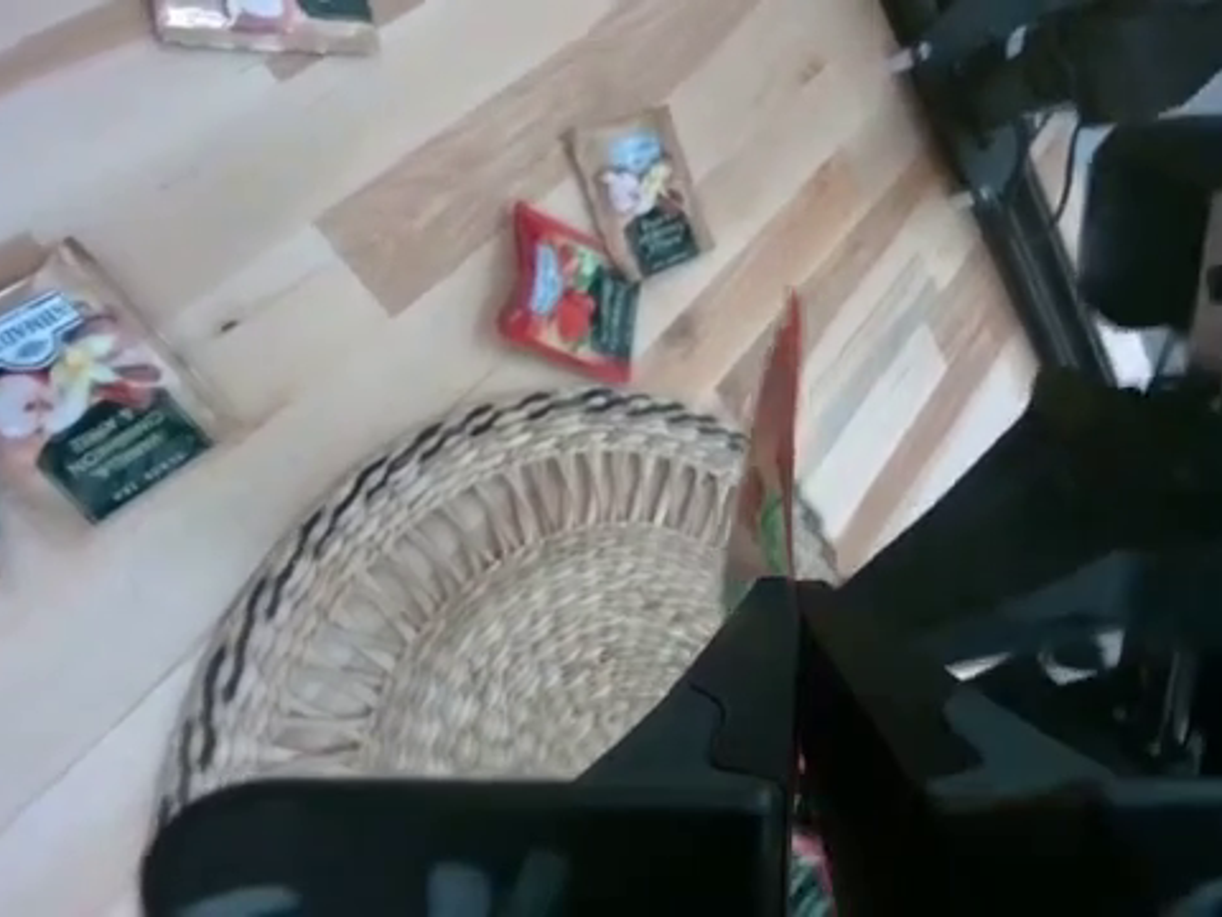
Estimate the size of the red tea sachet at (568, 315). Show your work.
Actual size ≈ 6.4 cm
Opposite edges: (562, 363), (581, 232)
Size in the image = √((581 - 562)² + (363 - 232)²) = 132 px
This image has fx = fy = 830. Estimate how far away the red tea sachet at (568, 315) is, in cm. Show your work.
Depth = focal length · actual size / size in the image = 830 · 6.4 / 132 = 40.2 cm
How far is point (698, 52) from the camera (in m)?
0.44
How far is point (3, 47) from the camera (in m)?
0.25
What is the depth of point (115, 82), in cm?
27.0
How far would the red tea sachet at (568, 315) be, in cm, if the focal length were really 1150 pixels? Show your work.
Depth = focal length · actual size / size in the image = 1150 · 6.4 / 132 = 55.8 cm
